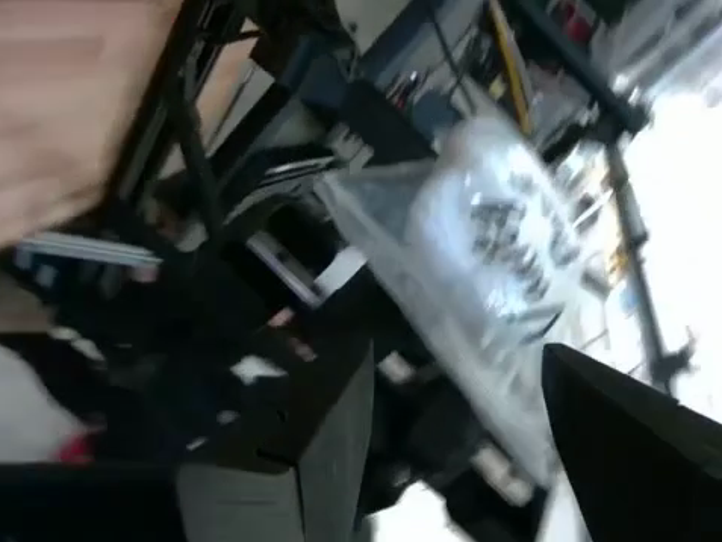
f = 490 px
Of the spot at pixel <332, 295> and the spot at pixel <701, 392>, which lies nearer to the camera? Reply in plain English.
Should be the spot at pixel <332, 295>.
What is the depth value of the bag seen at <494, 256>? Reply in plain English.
Its depth is about 12.7 cm.
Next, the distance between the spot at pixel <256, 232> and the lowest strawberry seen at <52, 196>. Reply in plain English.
No lowest strawberry in view, so I can't say.
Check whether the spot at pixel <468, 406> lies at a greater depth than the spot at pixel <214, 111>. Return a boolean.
false
